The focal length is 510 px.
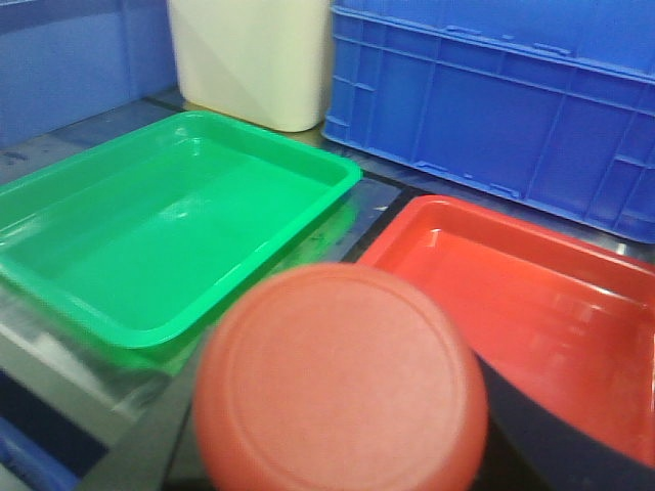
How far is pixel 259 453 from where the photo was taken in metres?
0.063

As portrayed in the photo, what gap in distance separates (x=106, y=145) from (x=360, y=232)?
0.289 metres

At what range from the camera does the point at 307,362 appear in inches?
2.85

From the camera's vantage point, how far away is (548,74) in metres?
0.492

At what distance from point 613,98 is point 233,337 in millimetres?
504

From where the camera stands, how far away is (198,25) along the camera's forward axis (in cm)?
63.9

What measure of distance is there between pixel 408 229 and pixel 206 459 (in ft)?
1.379

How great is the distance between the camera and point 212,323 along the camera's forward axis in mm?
385

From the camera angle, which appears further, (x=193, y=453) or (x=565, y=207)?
(x=565, y=207)

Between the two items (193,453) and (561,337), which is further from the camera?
(561,337)

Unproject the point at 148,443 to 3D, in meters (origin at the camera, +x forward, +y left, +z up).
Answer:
(0.076, 0.027, -0.032)

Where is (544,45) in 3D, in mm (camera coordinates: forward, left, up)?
(485, -207, 175)

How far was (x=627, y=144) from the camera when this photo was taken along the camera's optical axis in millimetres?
486

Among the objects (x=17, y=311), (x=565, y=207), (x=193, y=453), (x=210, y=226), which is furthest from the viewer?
(x=565, y=207)

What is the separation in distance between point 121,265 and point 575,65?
0.446 metres

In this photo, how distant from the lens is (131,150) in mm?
567

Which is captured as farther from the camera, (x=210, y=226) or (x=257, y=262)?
(x=210, y=226)

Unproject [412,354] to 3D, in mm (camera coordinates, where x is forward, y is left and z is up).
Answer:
(76, -13, -19)

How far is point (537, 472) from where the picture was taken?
6.6 centimetres

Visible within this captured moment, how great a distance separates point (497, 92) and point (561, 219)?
0.505 ft

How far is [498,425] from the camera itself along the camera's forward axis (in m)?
0.076

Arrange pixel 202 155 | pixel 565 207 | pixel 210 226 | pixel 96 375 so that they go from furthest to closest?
1. pixel 202 155
2. pixel 565 207
3. pixel 210 226
4. pixel 96 375

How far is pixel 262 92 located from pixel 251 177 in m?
0.137
